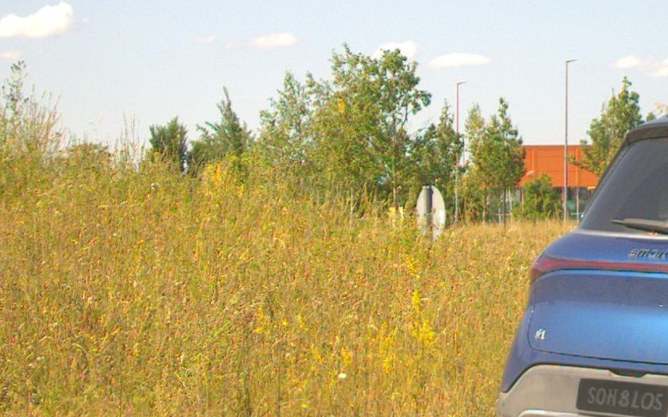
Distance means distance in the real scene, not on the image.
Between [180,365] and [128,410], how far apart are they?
5.17ft

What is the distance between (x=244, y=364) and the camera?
15.4 m

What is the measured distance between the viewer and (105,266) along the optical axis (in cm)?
1628

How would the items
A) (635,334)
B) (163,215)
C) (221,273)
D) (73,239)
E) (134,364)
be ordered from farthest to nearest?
(163,215) > (73,239) > (221,273) > (134,364) > (635,334)

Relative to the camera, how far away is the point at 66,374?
13.9m

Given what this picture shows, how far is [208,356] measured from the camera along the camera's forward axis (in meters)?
14.7

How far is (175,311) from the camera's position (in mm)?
15564

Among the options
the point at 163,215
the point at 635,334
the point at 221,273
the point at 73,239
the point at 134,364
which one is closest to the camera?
the point at 635,334

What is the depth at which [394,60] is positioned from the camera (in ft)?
249

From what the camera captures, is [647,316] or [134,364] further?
[134,364]

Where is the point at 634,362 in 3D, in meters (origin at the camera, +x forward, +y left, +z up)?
(9.15, -0.98, -0.50)

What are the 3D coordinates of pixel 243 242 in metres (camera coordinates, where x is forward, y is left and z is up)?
(17.79, 0.58, -0.21)

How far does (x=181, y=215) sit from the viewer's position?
788 inches

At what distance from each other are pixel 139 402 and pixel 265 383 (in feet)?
3.66

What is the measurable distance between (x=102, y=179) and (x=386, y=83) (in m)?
56.0

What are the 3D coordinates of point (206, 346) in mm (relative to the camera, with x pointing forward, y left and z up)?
(14764, 668, -718)

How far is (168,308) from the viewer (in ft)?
52.2

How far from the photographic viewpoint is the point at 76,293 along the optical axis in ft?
51.5

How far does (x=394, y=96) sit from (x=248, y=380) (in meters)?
62.6

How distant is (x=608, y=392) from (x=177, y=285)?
7427mm

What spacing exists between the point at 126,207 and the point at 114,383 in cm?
560

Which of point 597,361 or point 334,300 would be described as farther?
point 334,300
